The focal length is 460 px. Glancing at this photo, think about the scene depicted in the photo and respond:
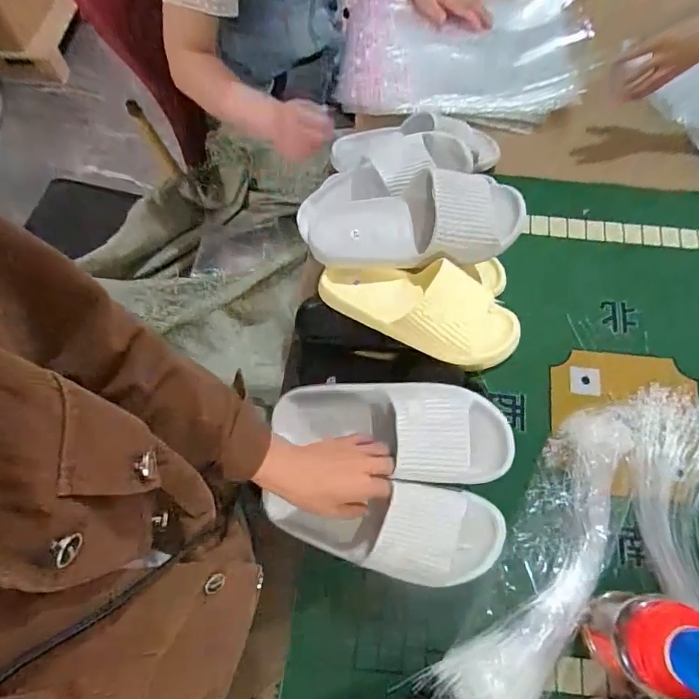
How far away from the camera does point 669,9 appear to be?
3.614 feet

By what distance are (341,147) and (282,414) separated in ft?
1.750

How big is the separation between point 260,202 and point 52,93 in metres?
1.594

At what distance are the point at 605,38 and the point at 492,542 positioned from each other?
123.4cm

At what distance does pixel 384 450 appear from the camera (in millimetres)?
487

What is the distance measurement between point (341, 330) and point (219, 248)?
501 millimetres

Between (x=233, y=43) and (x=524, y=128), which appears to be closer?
(x=524, y=128)

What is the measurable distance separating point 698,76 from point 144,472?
1.077 meters

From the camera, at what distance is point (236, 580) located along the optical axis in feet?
1.235

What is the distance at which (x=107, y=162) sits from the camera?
1975mm

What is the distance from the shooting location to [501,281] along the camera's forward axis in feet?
2.411

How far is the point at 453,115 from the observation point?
917 millimetres

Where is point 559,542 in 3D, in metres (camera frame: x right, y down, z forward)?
(0.273, 0.252, 0.559)

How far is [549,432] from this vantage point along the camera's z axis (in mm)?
636

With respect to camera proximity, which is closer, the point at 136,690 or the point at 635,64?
the point at 136,690

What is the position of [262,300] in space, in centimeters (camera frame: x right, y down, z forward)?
(-16.3, -8.6, 88.3)

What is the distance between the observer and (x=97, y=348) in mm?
338

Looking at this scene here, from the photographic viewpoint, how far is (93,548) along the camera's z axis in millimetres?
237

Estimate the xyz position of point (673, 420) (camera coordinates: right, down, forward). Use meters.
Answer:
(0.469, 0.105, 0.631)

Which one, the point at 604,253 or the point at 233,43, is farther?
the point at 233,43

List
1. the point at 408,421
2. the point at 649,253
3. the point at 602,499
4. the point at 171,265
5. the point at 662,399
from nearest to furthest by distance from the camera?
the point at 408,421, the point at 602,499, the point at 662,399, the point at 649,253, the point at 171,265

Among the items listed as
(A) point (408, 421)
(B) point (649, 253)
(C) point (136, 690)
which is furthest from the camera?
(B) point (649, 253)

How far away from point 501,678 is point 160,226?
1.043m
